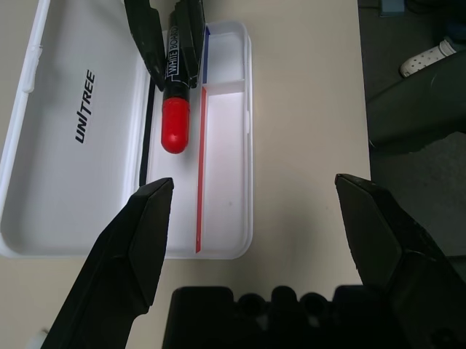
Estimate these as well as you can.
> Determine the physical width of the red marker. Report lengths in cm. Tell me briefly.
Just about 1.5 centimetres.
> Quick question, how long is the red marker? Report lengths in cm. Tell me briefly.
Looks like 8.3 centimetres.
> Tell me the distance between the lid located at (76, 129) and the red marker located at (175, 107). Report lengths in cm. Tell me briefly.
Around 6.6 centimetres.
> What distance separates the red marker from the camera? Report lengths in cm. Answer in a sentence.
I'd estimate 18.8 centimetres.
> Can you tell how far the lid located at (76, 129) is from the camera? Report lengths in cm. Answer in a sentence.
I'd estimate 18.6 centimetres.
